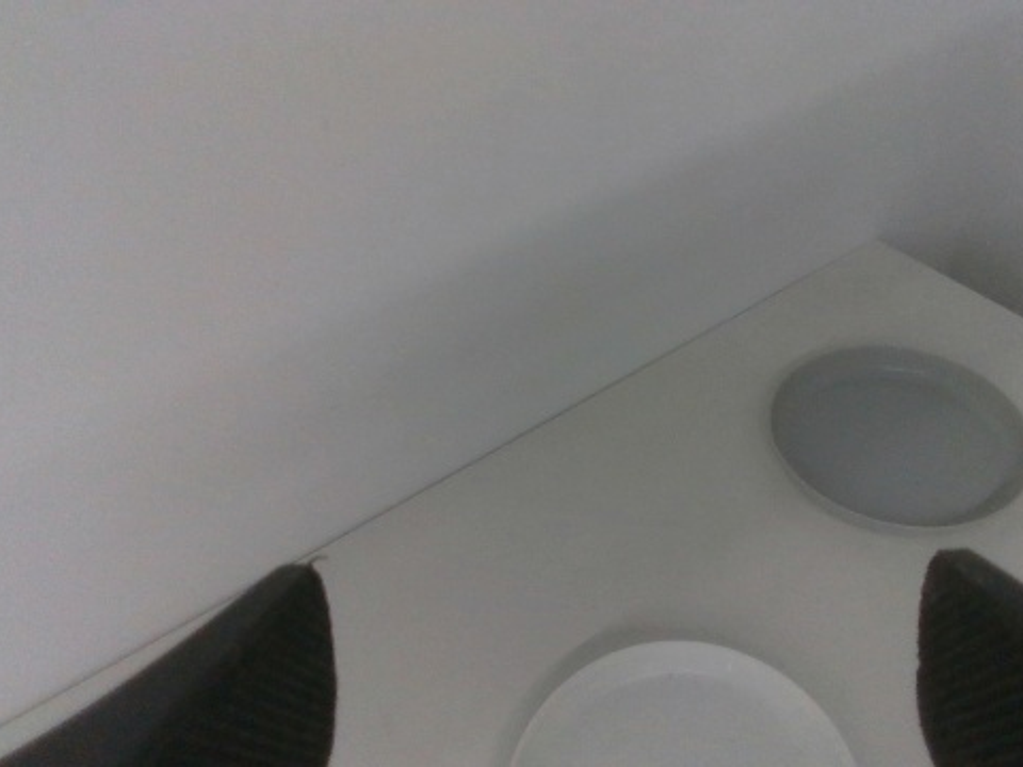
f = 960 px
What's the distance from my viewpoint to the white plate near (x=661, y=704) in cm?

Approximately 60.6 centimeters

